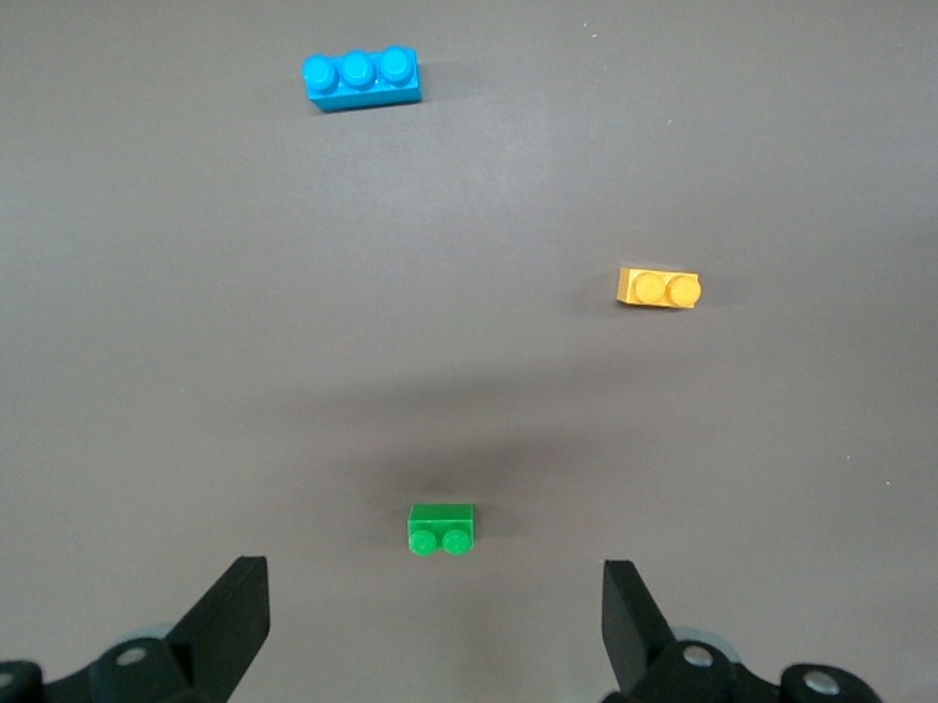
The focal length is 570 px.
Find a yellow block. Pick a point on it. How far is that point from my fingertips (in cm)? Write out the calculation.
Where the fingertips would meet: at (437, 572), depth ≈ 16.4 cm
Yellow block: at (666, 289), depth ≈ 50.1 cm
Ahead = object depth − fingertip depth = 50.1 − 16.4 = 33.7 cm
Right of the fingertips ≈ 18.0 cm
Down from the fingertips ≈ -12.3 cm
Straight-line distance = √(ahead² + right² + down²) = √(33.7² + 18.0² + (-12.3)²) = 40.1 cm
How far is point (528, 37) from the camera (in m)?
0.503
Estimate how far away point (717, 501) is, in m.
0.587
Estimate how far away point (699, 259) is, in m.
0.541
